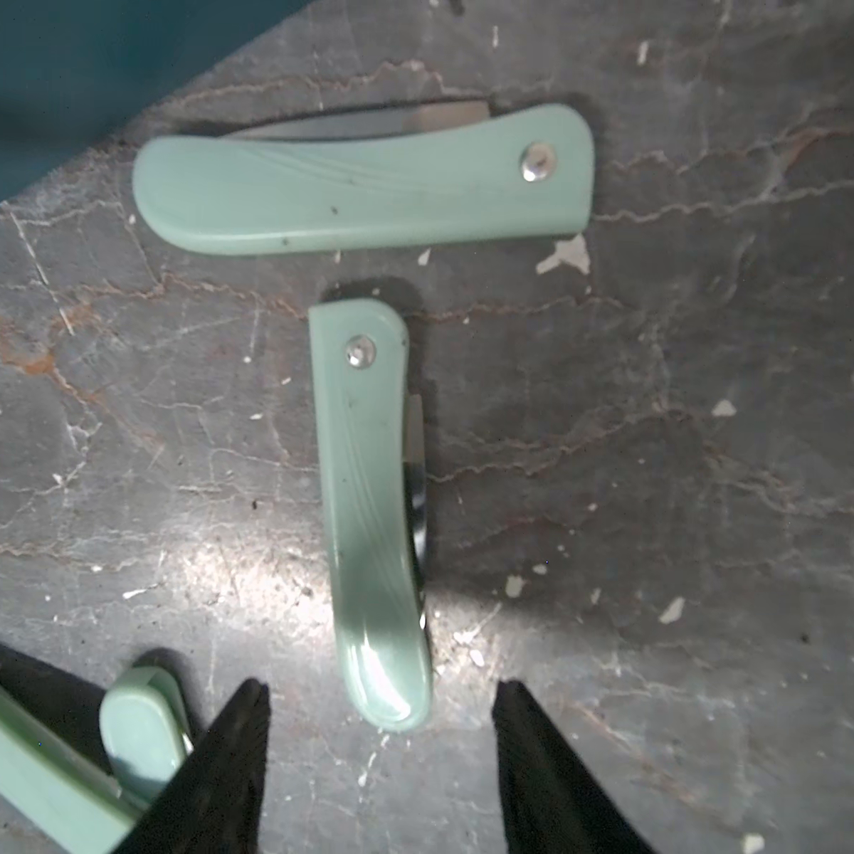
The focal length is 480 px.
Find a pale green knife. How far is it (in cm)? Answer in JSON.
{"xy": [434, 173], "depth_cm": 9.6}
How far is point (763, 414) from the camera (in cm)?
10.3
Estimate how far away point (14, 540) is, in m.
0.14
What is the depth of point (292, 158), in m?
0.10
